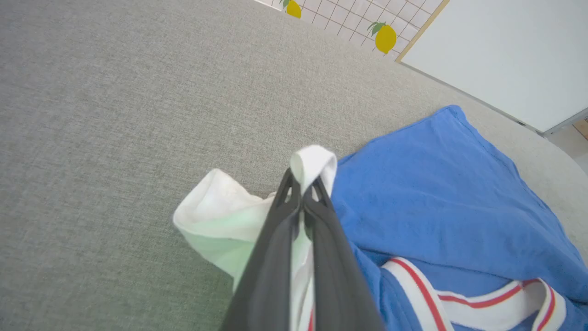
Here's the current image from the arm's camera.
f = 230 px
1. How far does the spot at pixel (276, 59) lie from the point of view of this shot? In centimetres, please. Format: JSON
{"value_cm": 23.6}
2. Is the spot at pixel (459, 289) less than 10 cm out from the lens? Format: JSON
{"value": false}
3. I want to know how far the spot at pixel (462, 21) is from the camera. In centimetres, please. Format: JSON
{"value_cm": 85.9}
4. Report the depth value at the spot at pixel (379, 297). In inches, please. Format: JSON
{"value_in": 4.8}
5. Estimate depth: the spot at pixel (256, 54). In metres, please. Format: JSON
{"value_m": 0.230}
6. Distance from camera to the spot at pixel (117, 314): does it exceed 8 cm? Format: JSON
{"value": true}
